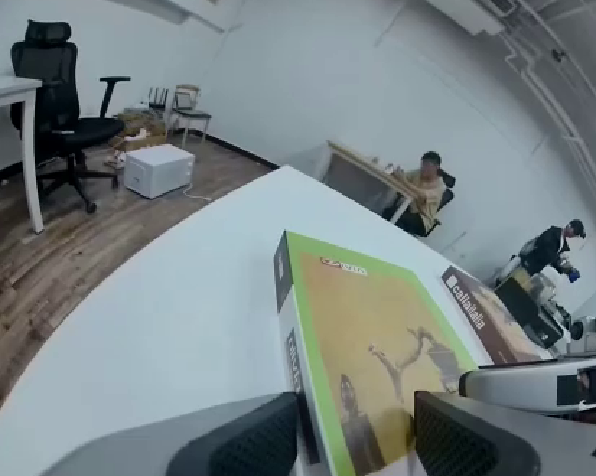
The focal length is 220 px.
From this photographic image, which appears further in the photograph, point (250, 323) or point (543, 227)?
point (543, 227)

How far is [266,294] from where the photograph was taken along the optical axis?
16.7 cm

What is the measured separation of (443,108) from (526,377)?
3.336 meters

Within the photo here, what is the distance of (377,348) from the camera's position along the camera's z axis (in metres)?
0.117

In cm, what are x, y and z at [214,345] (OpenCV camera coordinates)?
(-5.1, 5.9, 11.7)

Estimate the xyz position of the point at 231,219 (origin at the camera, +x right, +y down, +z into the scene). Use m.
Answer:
(-0.068, -0.019, 0.234)

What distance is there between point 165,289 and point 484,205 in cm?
379.5

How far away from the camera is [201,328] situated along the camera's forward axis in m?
0.124

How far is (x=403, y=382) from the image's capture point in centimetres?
10.0

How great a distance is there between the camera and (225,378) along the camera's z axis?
10.3cm

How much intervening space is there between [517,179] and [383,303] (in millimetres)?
3894

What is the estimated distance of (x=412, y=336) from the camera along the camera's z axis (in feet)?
0.446

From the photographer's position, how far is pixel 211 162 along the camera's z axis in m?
2.546

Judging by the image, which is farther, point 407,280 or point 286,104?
point 286,104

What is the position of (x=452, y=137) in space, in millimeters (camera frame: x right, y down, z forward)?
(1939, -1464, 2413)

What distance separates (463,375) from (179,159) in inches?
77.29

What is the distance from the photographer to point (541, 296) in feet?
1.054

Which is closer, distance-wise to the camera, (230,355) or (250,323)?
(230,355)

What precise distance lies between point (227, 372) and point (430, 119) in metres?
3.310

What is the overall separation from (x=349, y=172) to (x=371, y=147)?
0.438m

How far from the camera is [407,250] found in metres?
0.391

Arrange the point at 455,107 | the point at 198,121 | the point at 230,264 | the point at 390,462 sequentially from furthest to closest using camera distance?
the point at 198,121, the point at 455,107, the point at 230,264, the point at 390,462

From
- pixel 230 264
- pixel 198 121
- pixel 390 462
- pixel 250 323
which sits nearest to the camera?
pixel 390 462
